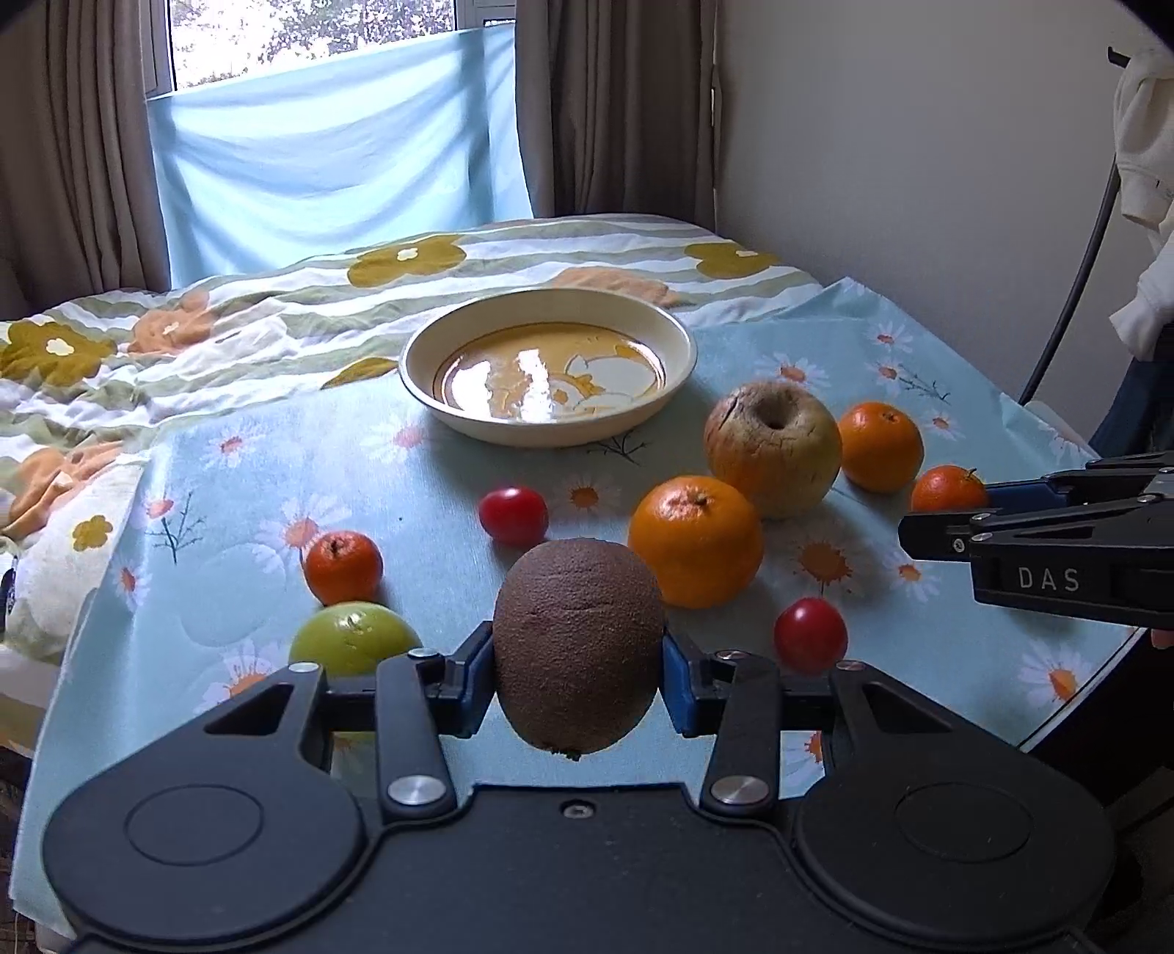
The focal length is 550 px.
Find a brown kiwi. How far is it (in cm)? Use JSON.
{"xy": [580, 610], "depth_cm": 12.4}
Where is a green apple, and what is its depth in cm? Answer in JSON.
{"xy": [344, 637], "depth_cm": 17.9}
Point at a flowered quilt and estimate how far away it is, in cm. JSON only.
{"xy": [348, 319], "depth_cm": 88.8}
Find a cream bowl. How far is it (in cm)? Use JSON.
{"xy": [519, 425], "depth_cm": 28.7}
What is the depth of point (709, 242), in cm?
116.0
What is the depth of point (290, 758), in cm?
6.3
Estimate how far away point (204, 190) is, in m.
1.103
